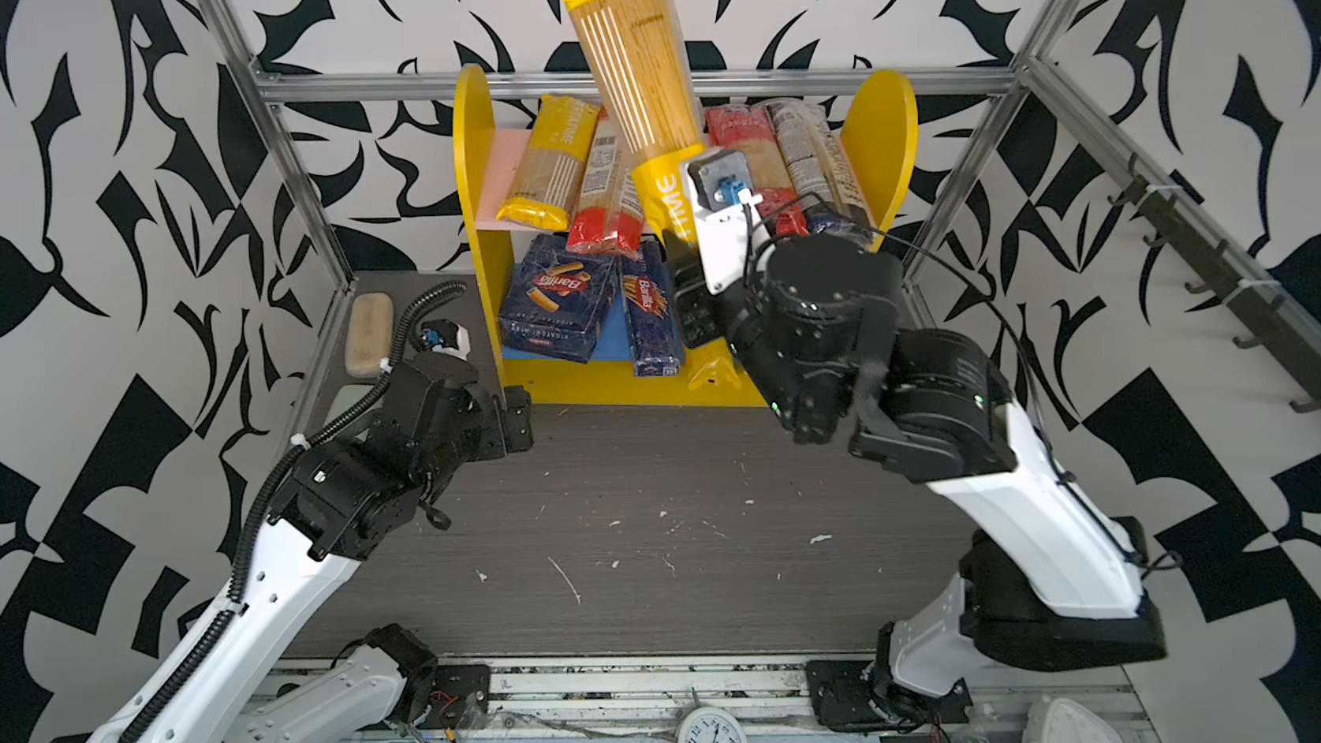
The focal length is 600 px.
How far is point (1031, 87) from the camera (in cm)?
89.6
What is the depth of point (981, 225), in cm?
105.8
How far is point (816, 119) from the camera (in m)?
0.82
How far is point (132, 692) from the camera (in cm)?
39.2
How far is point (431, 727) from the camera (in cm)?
72.4
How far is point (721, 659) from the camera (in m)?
0.79
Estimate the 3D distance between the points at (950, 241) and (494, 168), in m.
0.90
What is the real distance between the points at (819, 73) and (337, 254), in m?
0.95
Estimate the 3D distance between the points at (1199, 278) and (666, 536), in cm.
69.9
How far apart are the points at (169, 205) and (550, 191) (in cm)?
51.0
